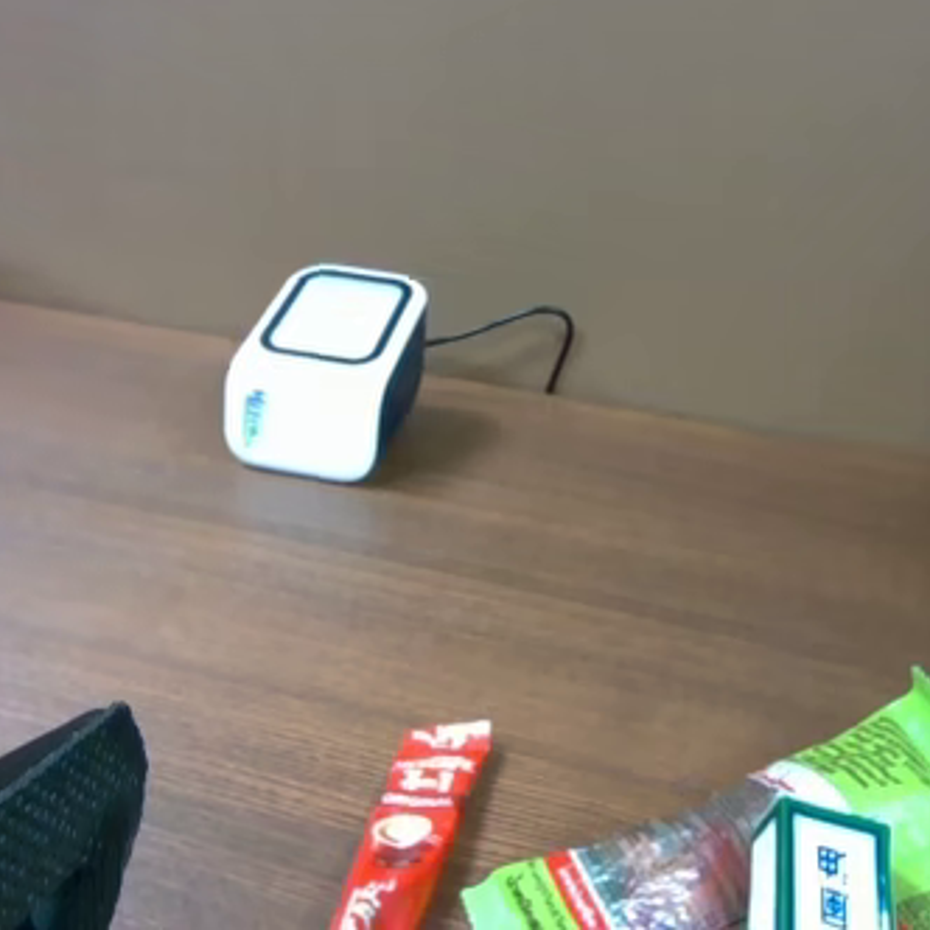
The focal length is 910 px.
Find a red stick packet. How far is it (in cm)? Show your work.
Pixel: (441, 757)
Opposite edges: (372, 810), (453, 842)
Apparent size = √((453 − 372)² + (842 − 810)²) = 87 px
Actual size ≈ 3.0 cm
Depth = focal length × actual size ÷ apparent size = 910 × 3.0 ÷ 87 = 31.4 cm
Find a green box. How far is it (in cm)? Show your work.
Pixel: (822, 886)
Opposite edges: (752, 864), (889, 864)
Apparent size = 889 − 752 = 137 px
Actual size ≈ 3.5 cm
Depth = focal length × actual size ÷ apparent size = 910 × 3.5 ÷ 137 = 23.2 cm
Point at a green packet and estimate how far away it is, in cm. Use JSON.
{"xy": [908, 771], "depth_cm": 28.7}
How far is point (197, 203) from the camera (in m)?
0.646
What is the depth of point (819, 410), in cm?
61.9
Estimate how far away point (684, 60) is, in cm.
54.1
